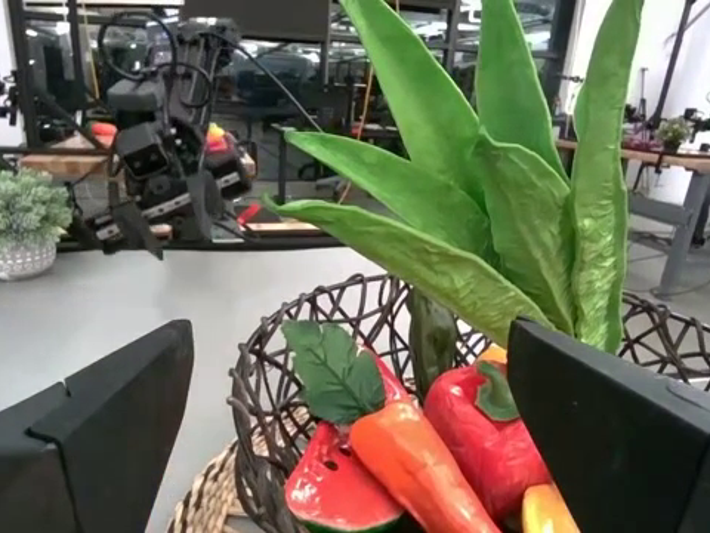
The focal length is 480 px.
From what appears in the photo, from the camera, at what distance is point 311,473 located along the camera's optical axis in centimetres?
23.2

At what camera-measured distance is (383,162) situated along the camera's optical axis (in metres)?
0.190

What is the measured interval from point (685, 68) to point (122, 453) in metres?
4.490

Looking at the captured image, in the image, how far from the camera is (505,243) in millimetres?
192

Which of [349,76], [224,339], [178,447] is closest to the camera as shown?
[178,447]

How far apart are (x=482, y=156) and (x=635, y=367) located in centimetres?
11.0

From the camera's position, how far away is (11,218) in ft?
1.734

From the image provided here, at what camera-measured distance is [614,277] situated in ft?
0.655

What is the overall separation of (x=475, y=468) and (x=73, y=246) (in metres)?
0.664

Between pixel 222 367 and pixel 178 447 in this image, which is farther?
pixel 222 367

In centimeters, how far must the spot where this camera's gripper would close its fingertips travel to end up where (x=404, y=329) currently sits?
29.1

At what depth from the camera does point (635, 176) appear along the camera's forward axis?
3.431 metres

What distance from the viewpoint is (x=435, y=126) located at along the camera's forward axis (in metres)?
0.192

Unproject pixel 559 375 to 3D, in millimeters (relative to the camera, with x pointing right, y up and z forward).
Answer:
(37, -19, 90)

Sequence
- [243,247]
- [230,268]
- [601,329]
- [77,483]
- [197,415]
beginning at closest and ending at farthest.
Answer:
[77,483] < [601,329] < [197,415] < [230,268] < [243,247]

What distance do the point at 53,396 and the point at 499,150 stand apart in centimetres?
15.2

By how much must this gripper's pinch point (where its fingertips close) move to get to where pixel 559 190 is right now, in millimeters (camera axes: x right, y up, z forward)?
(73, 45, 71)

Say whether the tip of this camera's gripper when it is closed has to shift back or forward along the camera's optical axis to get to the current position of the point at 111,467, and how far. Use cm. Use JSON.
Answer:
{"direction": "back", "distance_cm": 4.2}

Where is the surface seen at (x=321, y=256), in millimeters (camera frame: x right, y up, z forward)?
(-53, 16, 752)

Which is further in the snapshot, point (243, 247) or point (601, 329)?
point (243, 247)

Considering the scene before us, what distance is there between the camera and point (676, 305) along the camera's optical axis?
9.441 ft

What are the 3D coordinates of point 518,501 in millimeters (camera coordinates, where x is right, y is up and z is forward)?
(80, -116, 245)

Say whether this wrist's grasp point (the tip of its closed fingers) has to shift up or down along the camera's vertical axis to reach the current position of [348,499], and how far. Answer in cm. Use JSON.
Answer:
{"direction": "down", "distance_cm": 9.3}

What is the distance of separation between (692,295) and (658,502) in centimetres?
358.0

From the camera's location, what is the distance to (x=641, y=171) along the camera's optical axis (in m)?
3.389

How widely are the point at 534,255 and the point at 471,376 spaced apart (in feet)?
0.380
